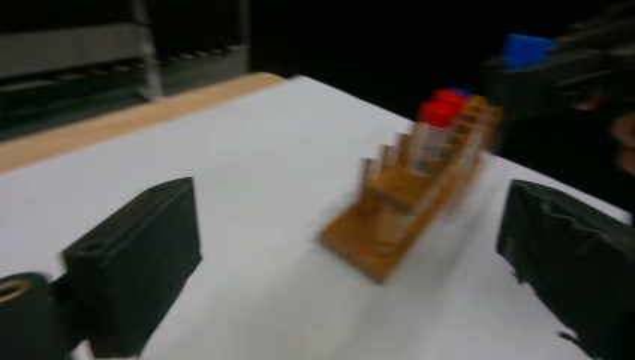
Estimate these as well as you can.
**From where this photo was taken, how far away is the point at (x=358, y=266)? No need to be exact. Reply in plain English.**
Roughly 26 centimetres from the viewpoint.

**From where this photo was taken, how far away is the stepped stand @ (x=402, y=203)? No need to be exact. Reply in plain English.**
Roughly 21 centimetres from the viewpoint.

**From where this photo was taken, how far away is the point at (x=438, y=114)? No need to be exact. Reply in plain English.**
Roughly 21 centimetres from the viewpoint.

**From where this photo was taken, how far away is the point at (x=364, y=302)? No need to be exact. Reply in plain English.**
Roughly 25 centimetres from the viewpoint.

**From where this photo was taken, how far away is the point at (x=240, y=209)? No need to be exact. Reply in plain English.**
Roughly 31 centimetres from the viewpoint.

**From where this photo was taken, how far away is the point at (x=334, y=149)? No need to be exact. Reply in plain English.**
Roughly 41 centimetres from the viewpoint.

